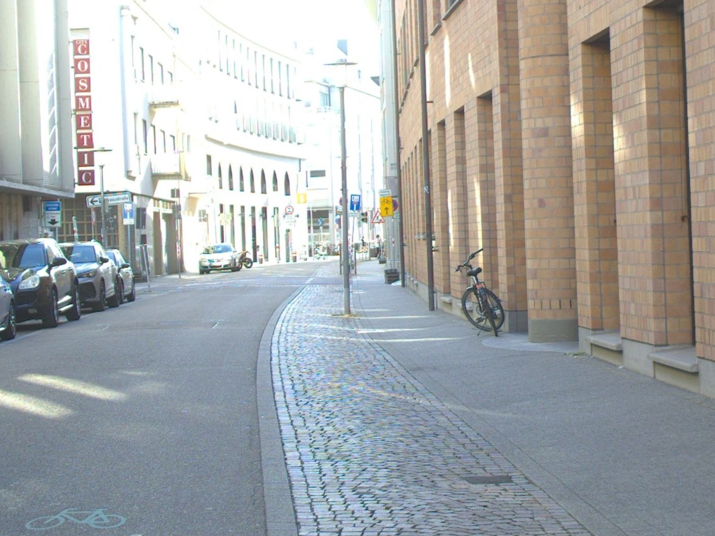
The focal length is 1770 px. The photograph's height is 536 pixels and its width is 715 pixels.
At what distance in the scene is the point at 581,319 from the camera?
21842 millimetres

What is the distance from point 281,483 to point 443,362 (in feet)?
30.7

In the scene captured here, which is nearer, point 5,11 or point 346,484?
point 346,484

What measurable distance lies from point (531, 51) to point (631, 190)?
5.63m

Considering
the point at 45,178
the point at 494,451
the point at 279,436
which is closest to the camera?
the point at 494,451

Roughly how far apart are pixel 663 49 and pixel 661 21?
260 millimetres

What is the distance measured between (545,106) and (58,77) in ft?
103

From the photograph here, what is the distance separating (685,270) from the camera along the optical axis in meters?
16.4

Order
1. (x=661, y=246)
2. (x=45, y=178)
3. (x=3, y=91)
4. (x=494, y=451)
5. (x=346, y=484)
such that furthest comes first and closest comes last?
(x=45, y=178), (x=3, y=91), (x=661, y=246), (x=494, y=451), (x=346, y=484)

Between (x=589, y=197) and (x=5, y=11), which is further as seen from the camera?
(x=5, y=11)

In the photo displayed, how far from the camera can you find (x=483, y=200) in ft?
97.6

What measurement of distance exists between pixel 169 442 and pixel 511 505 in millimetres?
3721

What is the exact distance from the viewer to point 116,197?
57.3 meters

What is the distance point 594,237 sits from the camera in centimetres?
1981

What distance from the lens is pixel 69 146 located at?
55.5m

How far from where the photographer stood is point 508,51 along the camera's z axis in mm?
25003

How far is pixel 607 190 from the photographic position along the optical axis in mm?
19298

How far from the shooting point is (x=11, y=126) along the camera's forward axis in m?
43.9

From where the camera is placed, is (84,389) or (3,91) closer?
(84,389)

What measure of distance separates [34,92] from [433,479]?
1488 inches

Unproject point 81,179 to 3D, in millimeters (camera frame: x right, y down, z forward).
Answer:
(-8935, -2830, 57422)

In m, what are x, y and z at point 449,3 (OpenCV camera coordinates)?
(1.71, -4.86, 32.69)

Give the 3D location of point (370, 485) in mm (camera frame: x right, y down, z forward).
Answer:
(84, 1342, 11020)
